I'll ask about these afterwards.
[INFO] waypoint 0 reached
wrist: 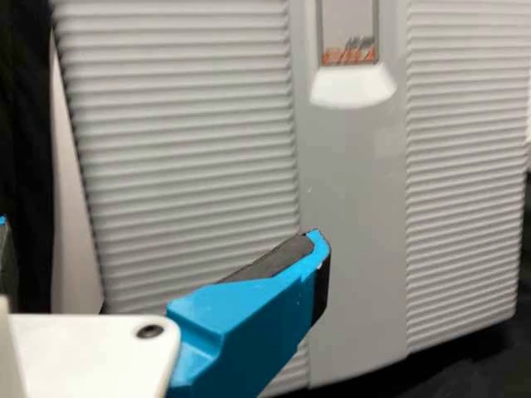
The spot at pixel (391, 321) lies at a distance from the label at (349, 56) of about 0.190 metres.
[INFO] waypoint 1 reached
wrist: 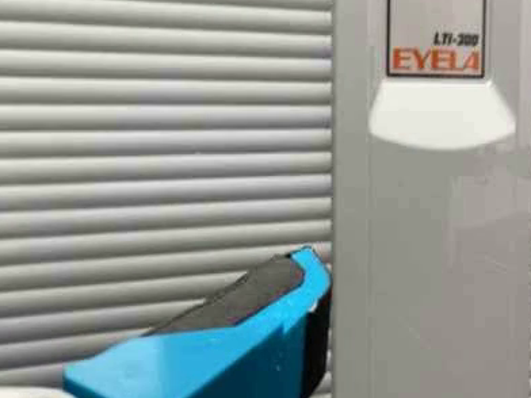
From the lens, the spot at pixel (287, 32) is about 0.193 metres away.
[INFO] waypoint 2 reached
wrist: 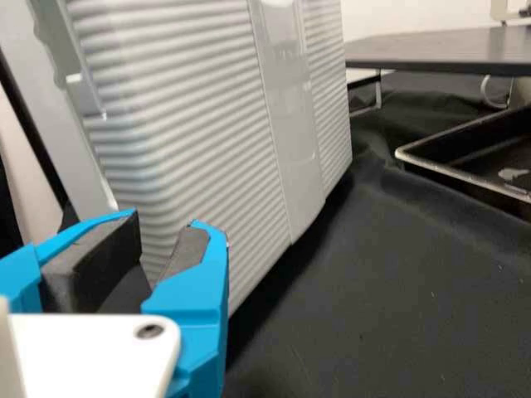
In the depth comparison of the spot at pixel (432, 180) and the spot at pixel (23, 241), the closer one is the spot at pixel (432, 180).
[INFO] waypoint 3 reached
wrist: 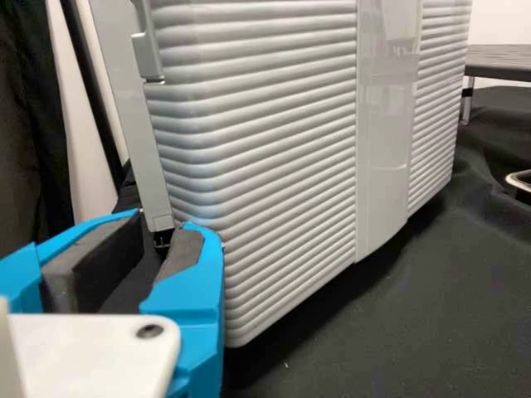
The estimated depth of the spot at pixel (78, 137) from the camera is 0.956 metres.
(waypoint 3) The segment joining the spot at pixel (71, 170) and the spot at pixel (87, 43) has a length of 0.317 metres.
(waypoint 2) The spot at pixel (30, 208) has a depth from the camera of 1.006 metres.
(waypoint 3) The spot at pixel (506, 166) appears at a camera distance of 0.516 metres.
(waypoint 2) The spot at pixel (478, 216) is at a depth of 0.355 metres.
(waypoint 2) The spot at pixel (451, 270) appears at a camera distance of 0.310 metres.
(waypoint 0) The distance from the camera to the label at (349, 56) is 0.236 metres.
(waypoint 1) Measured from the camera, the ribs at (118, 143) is 0.176 metres away.
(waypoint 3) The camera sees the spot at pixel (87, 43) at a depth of 0.888 metres.
